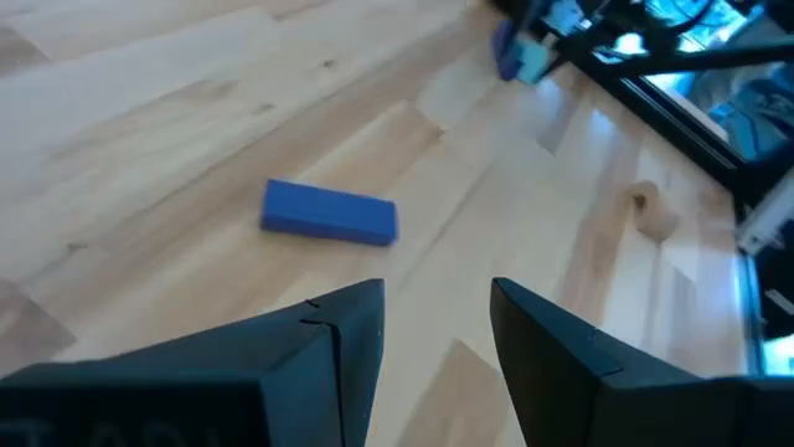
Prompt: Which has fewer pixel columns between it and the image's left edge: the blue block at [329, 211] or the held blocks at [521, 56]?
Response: The blue block

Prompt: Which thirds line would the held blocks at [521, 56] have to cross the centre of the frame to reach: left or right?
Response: Left

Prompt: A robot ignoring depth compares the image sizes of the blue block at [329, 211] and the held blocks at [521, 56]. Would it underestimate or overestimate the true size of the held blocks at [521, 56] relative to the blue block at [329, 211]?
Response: Underestimate

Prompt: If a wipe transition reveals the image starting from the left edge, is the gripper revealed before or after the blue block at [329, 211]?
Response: After

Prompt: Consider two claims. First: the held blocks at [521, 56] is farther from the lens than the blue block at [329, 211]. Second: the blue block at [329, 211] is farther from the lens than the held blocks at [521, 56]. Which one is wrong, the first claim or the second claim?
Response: The second claim

